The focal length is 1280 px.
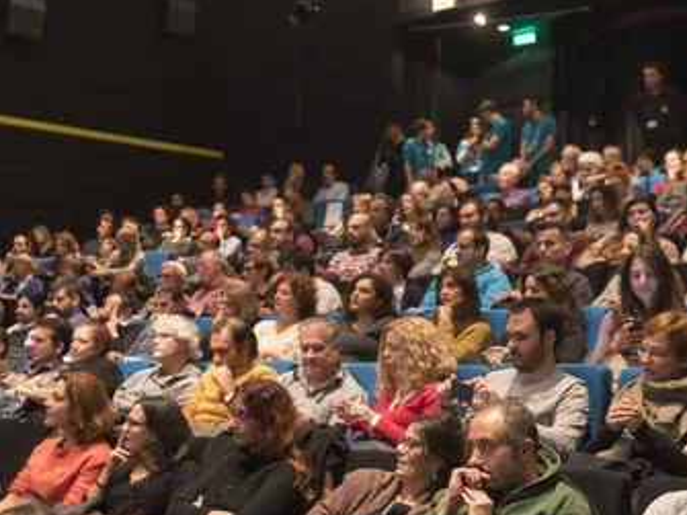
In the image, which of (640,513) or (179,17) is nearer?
(640,513)

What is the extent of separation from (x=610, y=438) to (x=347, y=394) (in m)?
0.87

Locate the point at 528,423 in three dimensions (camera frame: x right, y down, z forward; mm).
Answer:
(360, 324, 2524)

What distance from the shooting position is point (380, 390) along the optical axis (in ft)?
11.2

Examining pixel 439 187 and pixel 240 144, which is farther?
pixel 240 144

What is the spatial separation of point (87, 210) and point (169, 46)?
156 cm

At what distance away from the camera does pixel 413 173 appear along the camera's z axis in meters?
9.10

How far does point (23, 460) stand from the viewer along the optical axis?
3.96 meters

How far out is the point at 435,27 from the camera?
10.1 meters

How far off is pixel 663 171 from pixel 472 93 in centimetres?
328

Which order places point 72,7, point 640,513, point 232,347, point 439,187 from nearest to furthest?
point 640,513 → point 232,347 → point 439,187 → point 72,7

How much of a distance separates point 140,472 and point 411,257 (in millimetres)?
2327

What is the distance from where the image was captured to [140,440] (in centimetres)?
335

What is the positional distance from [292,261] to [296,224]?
1316mm

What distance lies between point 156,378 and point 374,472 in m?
1.45

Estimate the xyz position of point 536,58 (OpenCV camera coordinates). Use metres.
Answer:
(1.56, -1.61, 10.39)

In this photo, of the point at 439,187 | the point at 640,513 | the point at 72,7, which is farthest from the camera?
the point at 72,7

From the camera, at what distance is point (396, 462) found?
2914 millimetres

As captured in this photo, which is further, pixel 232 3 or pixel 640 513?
pixel 232 3

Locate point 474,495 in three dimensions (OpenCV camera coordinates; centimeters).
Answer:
(25, 45, 244)

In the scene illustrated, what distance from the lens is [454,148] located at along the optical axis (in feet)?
34.6

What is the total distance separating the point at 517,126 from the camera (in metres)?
10.5

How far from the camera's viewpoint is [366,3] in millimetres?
10193
